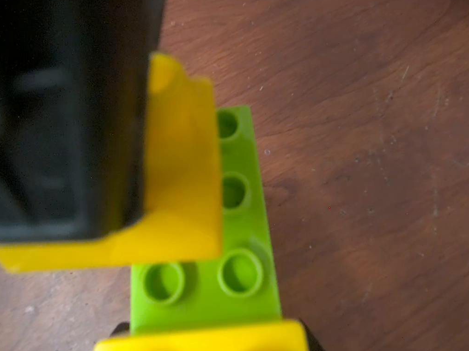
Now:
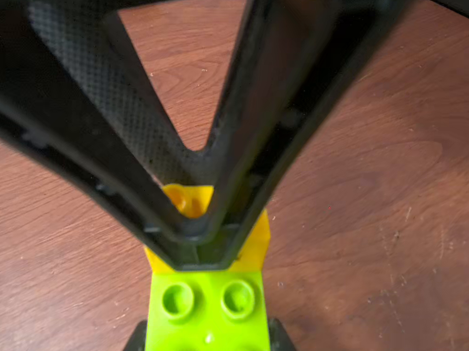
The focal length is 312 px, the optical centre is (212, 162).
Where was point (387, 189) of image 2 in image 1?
[385, 49]
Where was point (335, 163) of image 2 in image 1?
[329, 25]
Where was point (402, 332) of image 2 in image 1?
[387, 186]
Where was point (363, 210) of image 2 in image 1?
[357, 73]
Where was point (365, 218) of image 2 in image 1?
[358, 81]
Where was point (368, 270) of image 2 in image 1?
[357, 132]
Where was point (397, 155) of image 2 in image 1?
[399, 11]
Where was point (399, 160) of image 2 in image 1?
[401, 16]
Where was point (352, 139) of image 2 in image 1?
out of view
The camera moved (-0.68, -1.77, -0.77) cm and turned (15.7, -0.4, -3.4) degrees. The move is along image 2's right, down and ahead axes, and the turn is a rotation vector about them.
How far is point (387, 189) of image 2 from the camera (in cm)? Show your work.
Same point in image 1: (385, 49)
Lens distortion: small, but non-square pixels can throw off triangulation
Depth: about 17.3 cm
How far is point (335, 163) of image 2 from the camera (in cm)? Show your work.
Same point in image 1: (329, 25)
Lens distortion: small, but non-square pixels can throw off triangulation
Depth: about 18.6 cm
